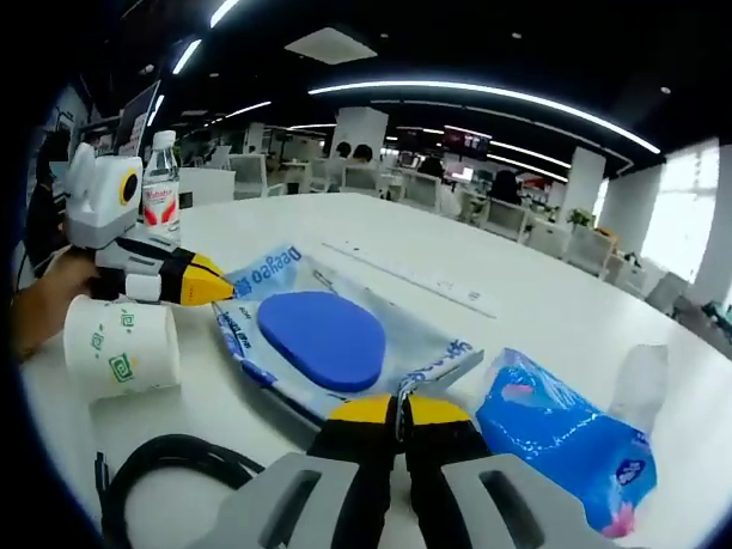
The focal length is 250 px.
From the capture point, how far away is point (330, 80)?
12.821ft

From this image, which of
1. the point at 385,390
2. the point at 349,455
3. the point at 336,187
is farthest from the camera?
the point at 336,187

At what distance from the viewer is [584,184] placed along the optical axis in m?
3.51

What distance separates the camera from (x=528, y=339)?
0.24 meters

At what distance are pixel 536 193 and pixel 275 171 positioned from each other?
539.0 cm

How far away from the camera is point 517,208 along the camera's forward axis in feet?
7.06

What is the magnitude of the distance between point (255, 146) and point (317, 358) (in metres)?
5.82

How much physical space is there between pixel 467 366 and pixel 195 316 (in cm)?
23.5

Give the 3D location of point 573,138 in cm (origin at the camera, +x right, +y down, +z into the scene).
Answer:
(399.5, -282.6, 324.1)

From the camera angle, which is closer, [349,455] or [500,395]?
[349,455]

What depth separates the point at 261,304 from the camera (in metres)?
0.20

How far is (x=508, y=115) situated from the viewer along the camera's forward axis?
3712mm

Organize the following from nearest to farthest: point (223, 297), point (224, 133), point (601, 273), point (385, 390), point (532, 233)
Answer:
point (385, 390) → point (223, 297) → point (601, 273) → point (532, 233) → point (224, 133)

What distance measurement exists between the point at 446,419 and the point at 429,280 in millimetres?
282

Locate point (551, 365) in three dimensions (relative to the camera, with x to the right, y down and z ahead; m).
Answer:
(0.192, 0.095, 0.201)

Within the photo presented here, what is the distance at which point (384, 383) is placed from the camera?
148 millimetres

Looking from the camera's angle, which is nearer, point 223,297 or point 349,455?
point 349,455

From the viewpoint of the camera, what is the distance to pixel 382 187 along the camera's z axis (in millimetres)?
3249

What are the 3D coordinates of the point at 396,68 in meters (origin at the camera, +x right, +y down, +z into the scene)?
(0.377, -3.421, 3.179)

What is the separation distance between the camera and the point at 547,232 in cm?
229.0

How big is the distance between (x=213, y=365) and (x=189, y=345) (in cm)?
3.5

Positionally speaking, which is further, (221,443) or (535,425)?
(221,443)

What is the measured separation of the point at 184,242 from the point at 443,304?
0.42 m
